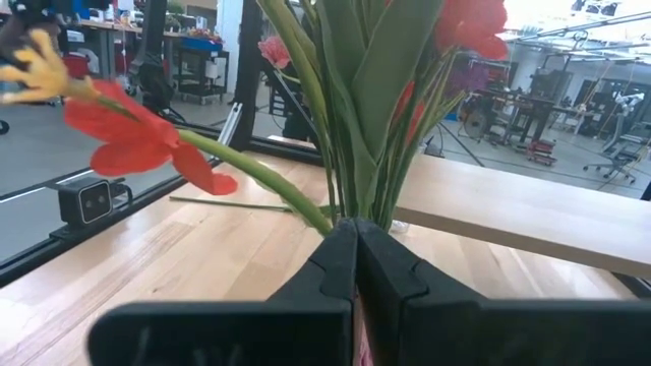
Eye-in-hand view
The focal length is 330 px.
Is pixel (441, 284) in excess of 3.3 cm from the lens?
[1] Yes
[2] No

1

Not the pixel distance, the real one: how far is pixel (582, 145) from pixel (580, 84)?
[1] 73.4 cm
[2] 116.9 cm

1

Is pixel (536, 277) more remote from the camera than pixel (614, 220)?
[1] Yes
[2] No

1

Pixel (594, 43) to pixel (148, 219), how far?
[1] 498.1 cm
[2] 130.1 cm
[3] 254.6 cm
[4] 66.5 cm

1

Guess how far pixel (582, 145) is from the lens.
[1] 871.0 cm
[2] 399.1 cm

2

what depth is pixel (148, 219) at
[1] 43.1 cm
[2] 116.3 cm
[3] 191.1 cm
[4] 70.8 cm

1

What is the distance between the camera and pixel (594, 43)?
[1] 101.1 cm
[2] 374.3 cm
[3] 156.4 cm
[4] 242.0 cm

2

